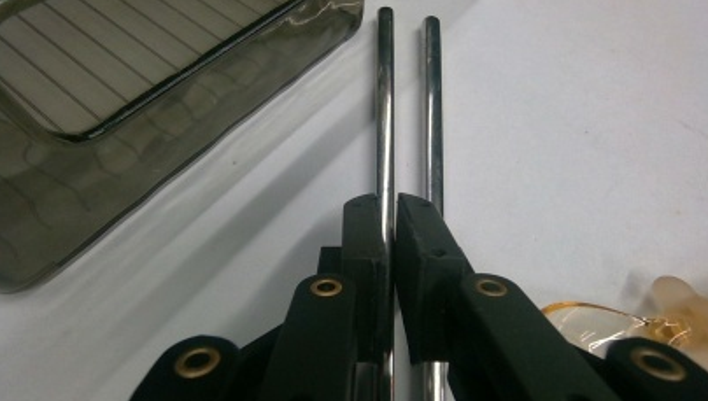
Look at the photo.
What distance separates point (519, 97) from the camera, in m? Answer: 0.148 meters.
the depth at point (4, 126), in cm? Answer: 6.9 centimeters.
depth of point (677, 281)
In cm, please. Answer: 11.2 centimeters.
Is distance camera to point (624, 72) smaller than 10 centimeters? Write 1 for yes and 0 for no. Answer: 0
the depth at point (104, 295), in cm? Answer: 10.2 centimeters.
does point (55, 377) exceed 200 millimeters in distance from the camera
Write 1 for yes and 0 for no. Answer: 0
